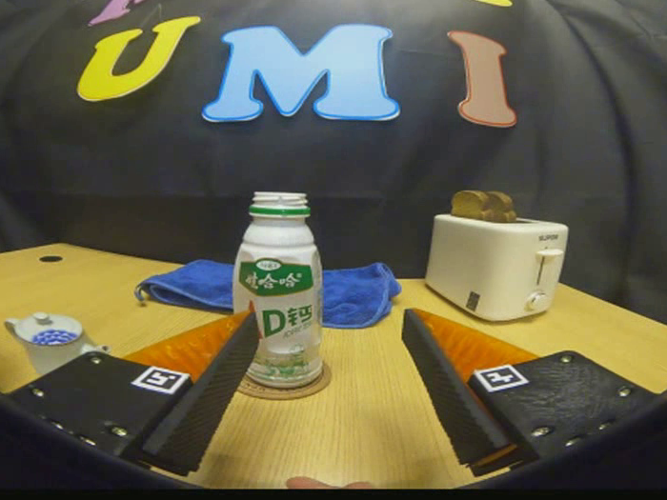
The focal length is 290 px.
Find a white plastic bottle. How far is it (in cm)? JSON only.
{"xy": [278, 272], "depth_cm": 17.7}
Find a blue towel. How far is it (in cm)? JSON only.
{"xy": [193, 287], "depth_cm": 36.2}
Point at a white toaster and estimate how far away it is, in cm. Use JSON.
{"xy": [495, 261], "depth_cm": 30.0}
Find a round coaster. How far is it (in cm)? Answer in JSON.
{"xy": [253, 390], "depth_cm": 18.8}
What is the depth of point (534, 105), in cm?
41.9
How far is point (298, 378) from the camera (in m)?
0.19
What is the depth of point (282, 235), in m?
0.18
